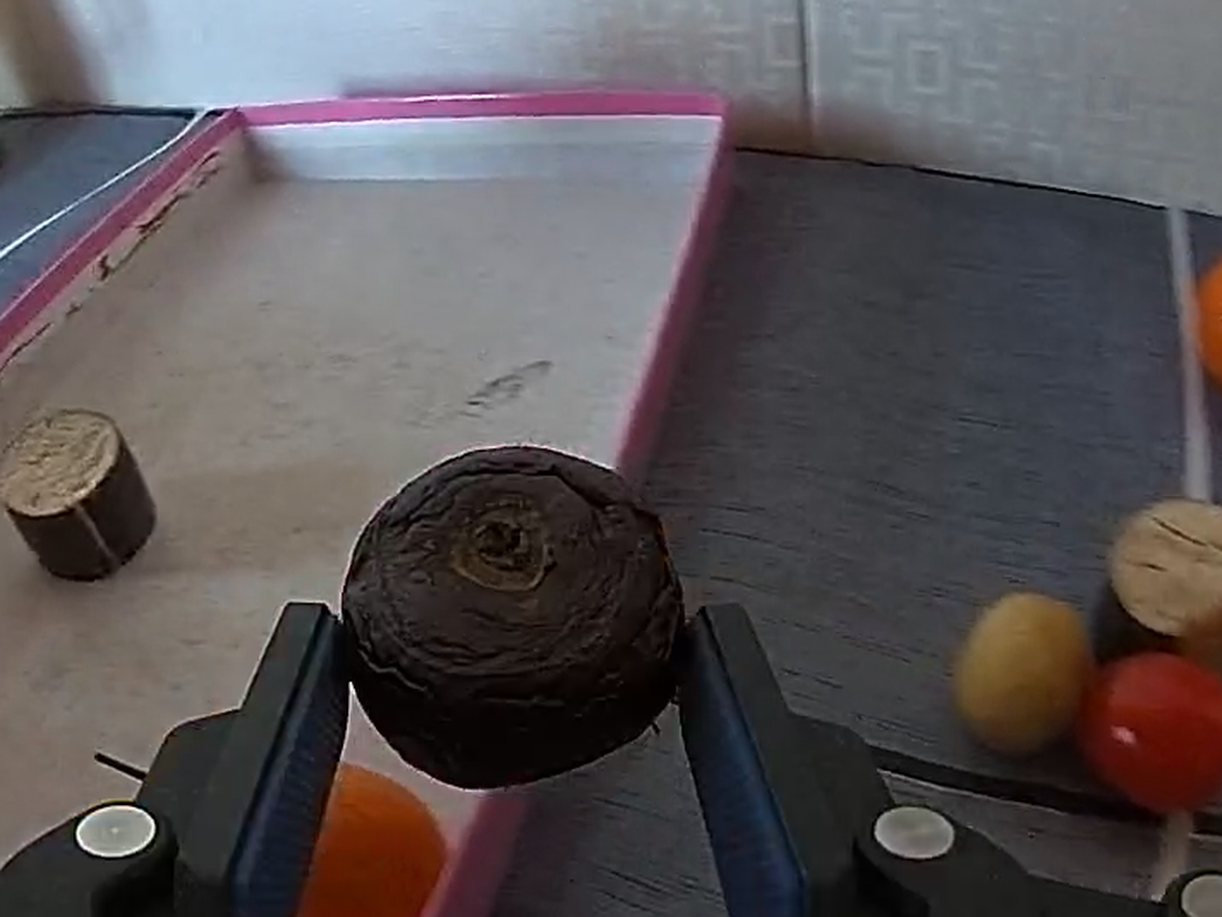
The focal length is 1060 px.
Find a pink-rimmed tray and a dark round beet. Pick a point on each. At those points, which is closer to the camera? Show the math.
Pink-rimmed tray: pixel (673, 320), depth ≈ 24.3 cm
Dark round beet: pixel (515, 612), depth ≈ 11.1 cm
Depths: 11.1 < 24.3
Answer: dark round beet
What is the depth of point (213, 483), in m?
0.255
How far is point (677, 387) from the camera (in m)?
0.254
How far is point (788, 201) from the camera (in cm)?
31.4
